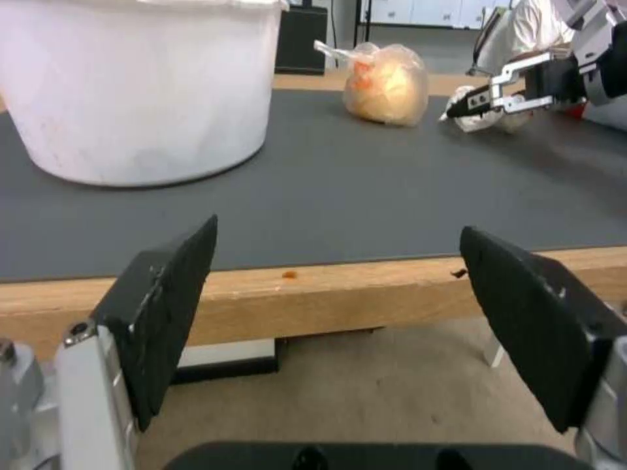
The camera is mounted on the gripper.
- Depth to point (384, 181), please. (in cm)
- 28.8cm.
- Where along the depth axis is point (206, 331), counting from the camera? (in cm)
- 18.8cm.
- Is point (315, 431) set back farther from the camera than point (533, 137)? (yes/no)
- Yes.
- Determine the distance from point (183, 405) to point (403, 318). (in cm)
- 97.7cm.
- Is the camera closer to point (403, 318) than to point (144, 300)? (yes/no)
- No.
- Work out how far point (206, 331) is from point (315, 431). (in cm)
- 87.1cm.
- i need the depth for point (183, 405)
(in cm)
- 98.9cm.
